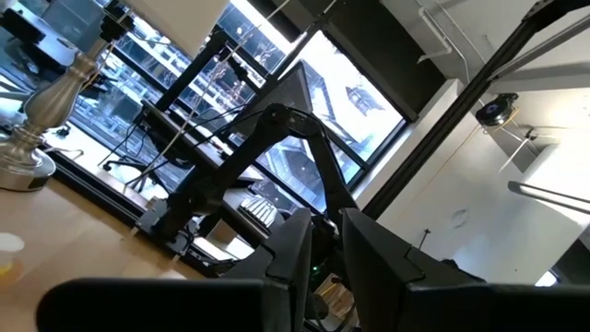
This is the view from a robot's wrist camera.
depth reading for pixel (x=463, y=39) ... 3.04 m
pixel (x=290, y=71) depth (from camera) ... 1.14 m
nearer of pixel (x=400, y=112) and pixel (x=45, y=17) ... pixel (x=45, y=17)
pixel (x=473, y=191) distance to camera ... 3.40 m
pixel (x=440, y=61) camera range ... 3.51 m
